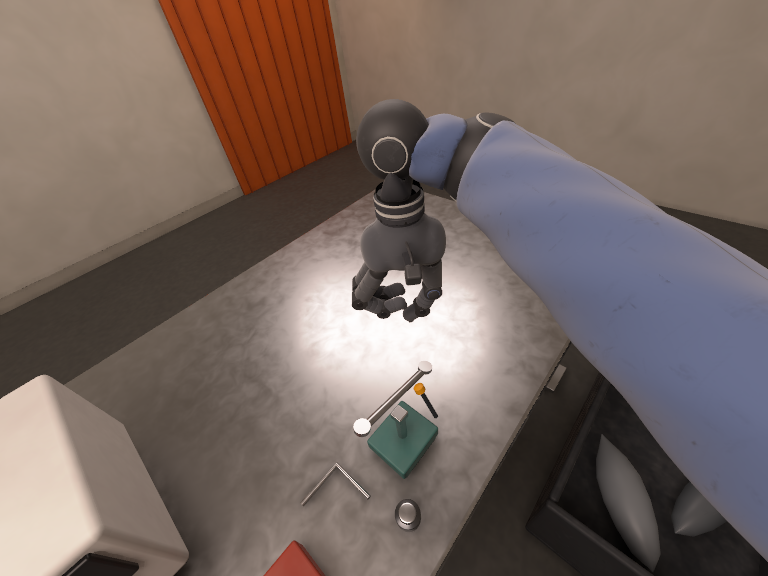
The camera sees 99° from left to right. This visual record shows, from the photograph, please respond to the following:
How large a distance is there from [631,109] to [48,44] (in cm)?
443.9

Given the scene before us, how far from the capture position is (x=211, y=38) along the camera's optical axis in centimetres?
301.3

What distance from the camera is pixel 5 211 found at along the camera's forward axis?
8.336 feet

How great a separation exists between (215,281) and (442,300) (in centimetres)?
228.6

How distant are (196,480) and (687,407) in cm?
100.1

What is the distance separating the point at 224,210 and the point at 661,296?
13.460ft

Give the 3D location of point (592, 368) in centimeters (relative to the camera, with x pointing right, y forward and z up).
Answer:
(116.8, 182.7, -45.1)

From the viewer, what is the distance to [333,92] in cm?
419.9

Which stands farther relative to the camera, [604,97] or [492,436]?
[604,97]

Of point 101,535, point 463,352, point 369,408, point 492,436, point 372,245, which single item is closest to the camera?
point 372,245

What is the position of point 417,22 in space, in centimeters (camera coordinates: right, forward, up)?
(34.1, 332.2, 270.4)

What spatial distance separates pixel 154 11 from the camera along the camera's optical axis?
271.4 centimetres

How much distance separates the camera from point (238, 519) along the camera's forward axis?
746 millimetres

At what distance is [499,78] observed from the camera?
3.12m

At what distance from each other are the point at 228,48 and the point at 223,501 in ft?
12.66

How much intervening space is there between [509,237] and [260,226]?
11.233ft

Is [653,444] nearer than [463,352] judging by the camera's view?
No

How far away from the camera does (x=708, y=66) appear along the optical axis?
2.22 metres

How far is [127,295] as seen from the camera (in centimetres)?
275.3

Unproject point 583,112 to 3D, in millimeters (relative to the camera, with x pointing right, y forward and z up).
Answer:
(1732, 2832, 1523)

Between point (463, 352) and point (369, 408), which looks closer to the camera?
point (369, 408)

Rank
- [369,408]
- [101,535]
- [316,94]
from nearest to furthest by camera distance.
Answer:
[101,535] < [369,408] < [316,94]

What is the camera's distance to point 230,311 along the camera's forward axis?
1243mm
